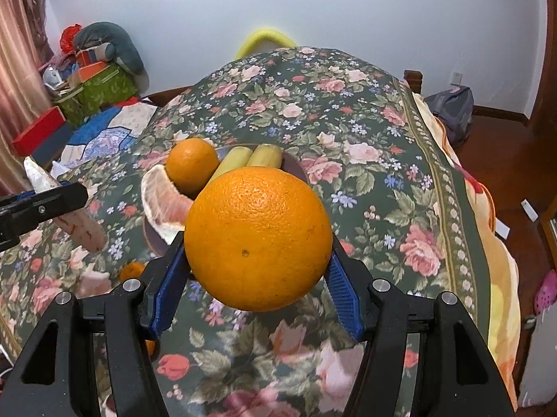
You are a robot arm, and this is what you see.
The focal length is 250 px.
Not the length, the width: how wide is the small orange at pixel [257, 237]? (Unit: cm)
About 6.0 cm.
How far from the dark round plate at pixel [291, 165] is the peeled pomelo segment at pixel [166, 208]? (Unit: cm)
About 15.0 cm.
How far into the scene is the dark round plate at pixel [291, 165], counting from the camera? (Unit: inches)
About 11.4 in.
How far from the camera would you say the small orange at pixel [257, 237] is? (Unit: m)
About 0.087 m.
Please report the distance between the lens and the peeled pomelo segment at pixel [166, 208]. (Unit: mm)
About 247 mm.
